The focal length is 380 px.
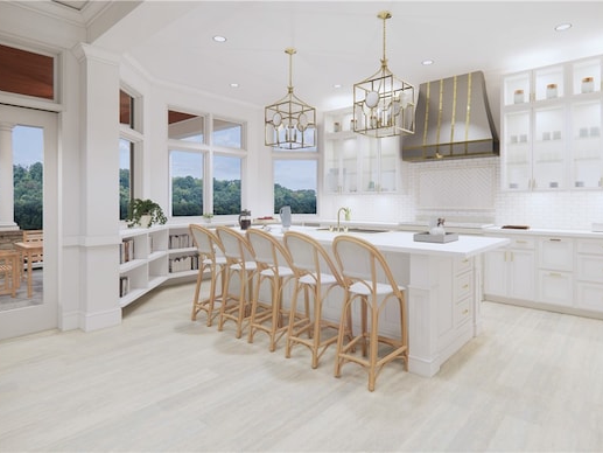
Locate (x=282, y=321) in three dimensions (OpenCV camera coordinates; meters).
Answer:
(-0.19, 0.99, 4.00)

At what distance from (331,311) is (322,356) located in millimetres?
576

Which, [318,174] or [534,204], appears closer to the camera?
[534,204]

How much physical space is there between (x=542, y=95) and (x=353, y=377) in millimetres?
4611

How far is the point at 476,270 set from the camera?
11.4 ft

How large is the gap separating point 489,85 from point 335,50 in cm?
245

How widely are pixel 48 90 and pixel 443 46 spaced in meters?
4.34

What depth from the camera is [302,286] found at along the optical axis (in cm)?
332

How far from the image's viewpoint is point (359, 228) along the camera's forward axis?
21.9ft

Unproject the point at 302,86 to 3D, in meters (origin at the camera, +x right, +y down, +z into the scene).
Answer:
(0.02, -2.25, 6.20)

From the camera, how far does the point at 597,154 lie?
459 cm

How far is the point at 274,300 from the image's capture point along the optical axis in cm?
327

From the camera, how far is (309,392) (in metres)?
2.55

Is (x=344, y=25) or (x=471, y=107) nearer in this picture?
(x=344, y=25)

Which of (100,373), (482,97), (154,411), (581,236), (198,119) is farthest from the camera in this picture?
(198,119)

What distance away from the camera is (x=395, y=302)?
3238 mm

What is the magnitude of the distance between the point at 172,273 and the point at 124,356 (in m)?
2.78

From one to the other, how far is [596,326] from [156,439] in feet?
14.4

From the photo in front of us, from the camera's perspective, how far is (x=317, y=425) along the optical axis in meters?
2.17

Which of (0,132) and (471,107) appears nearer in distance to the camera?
(0,132)

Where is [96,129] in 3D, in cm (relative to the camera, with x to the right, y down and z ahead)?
(-207, -98, 387)

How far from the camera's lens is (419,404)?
2.39 metres

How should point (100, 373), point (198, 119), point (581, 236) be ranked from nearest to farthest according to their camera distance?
point (100, 373) → point (581, 236) → point (198, 119)
